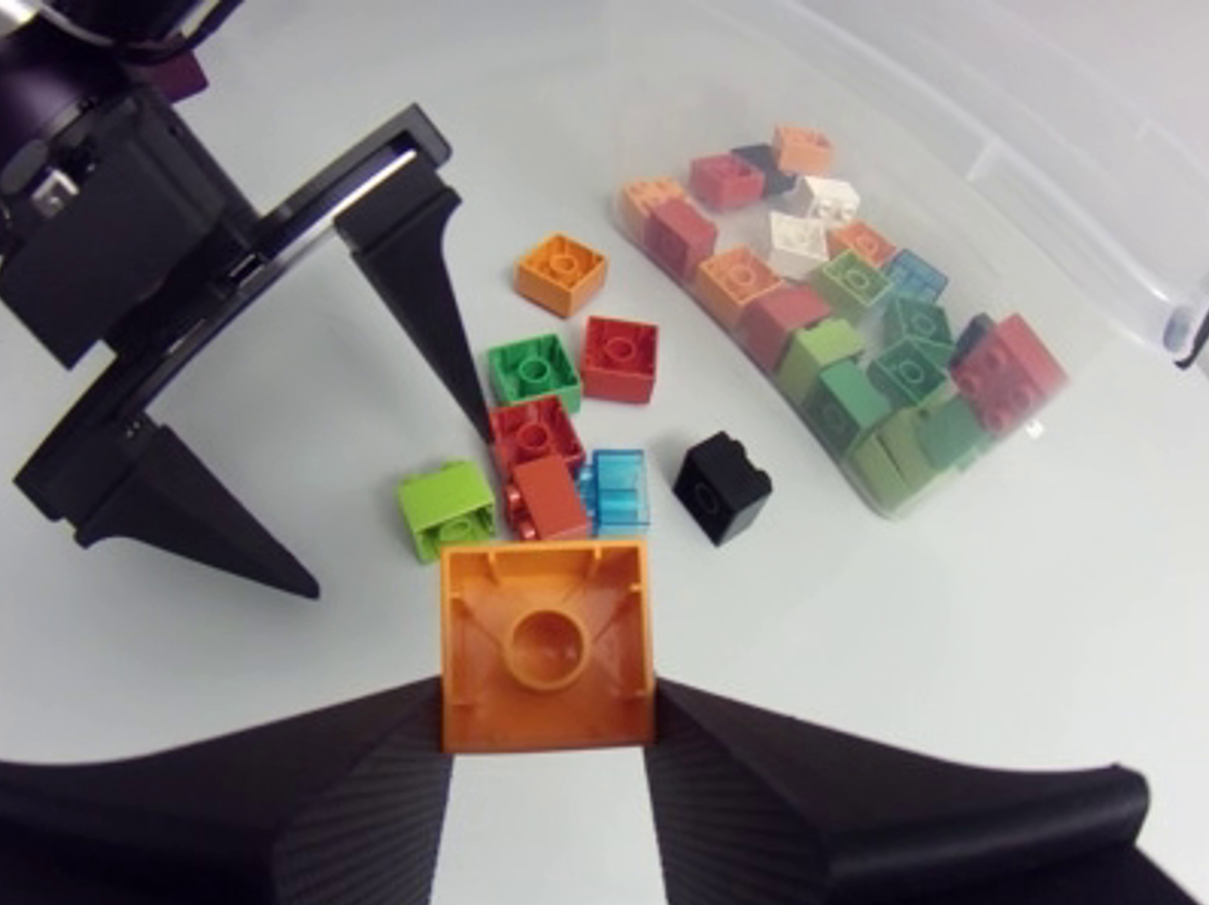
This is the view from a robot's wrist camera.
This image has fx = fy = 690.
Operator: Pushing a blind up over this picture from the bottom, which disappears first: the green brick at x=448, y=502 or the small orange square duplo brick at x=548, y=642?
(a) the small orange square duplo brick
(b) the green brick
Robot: (a) the small orange square duplo brick
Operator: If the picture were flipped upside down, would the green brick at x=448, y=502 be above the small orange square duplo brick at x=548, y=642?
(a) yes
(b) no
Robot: (b) no
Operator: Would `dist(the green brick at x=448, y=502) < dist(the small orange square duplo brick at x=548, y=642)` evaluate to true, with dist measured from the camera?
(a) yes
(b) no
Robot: (b) no
